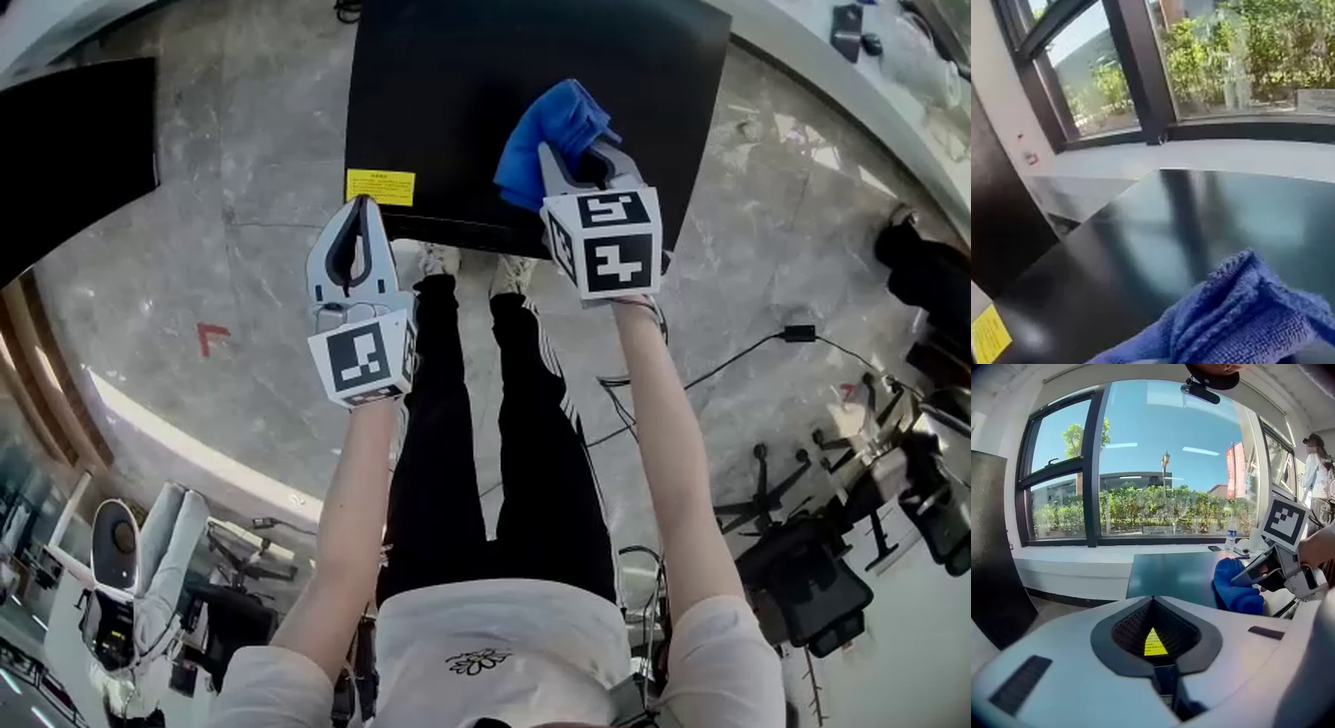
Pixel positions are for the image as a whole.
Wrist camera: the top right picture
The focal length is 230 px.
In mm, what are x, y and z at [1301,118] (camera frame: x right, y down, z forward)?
(412, -204, 594)

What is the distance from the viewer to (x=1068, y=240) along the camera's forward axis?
0.273 meters

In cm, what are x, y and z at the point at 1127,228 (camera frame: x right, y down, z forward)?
(-2.9, 5.1, 25.4)

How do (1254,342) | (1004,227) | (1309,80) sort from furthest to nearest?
(1004,227) > (1309,80) > (1254,342)

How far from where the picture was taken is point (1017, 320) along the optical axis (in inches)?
6.92

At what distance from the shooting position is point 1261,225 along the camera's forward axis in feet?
0.617

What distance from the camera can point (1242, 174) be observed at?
285 mm

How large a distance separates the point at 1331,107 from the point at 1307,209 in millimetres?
559

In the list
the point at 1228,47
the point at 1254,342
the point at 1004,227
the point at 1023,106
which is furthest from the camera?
the point at 1023,106

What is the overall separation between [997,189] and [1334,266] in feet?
3.513

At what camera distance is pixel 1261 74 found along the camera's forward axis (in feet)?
2.156

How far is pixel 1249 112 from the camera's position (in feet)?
2.420

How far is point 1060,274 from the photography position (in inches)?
8.60

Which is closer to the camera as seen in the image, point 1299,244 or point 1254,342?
point 1254,342

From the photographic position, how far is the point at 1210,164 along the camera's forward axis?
60.5cm

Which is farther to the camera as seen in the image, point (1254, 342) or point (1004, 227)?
point (1004, 227)

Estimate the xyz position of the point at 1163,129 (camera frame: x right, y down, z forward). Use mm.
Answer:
(38, -202, 899)

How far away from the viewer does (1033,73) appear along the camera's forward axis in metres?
1.434

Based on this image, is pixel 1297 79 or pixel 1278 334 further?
pixel 1297 79

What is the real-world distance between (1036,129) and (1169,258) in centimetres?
156.3

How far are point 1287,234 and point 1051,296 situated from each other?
222mm

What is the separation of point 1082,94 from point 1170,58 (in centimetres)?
65.2

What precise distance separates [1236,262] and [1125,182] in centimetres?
61.9
